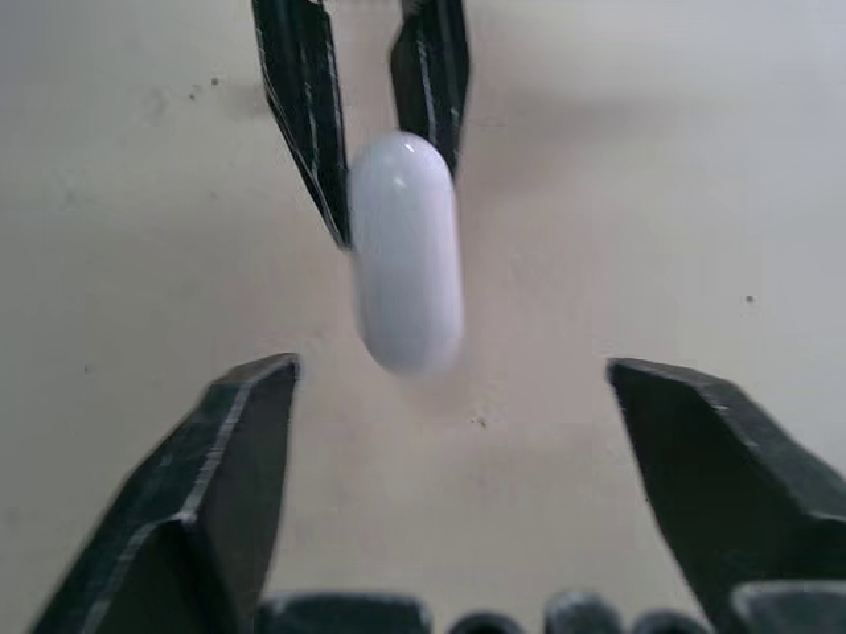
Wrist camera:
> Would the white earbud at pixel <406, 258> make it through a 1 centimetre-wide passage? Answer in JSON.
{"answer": false}
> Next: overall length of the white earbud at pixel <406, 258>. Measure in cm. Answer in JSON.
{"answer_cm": 5.2}
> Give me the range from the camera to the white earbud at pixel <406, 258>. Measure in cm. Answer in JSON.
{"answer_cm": 10.6}
